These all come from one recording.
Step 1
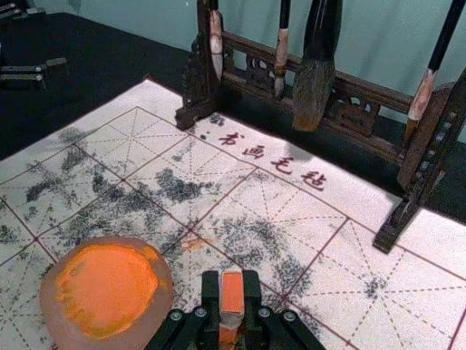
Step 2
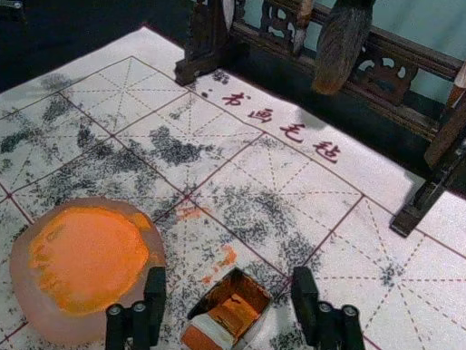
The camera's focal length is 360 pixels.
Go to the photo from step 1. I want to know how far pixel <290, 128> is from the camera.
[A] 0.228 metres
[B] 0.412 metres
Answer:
B
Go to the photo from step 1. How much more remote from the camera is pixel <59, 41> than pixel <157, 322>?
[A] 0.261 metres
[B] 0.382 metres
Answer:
B
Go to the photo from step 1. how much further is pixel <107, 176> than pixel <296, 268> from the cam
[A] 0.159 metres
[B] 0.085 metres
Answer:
B
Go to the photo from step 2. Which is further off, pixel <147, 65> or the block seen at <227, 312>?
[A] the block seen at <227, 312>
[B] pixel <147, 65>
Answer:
B
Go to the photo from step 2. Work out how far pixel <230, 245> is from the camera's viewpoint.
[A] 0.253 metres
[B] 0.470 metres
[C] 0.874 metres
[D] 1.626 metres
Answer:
A
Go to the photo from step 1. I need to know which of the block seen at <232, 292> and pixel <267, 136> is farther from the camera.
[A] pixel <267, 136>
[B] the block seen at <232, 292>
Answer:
A
